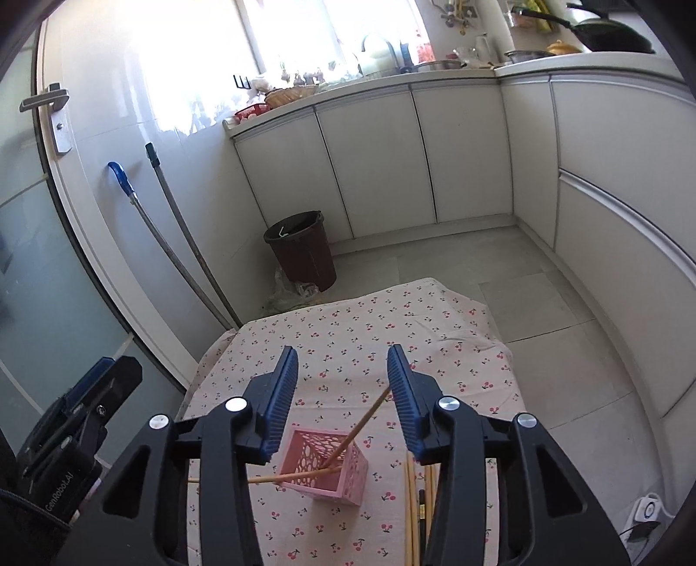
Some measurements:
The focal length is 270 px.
closer to camera: the dark bin or the cherry-print cloth?
a: the dark bin
b: the cherry-print cloth
b: the cherry-print cloth
Test: the dark bin width greater than 30 centimeters?
a: No
b: Yes
a: No
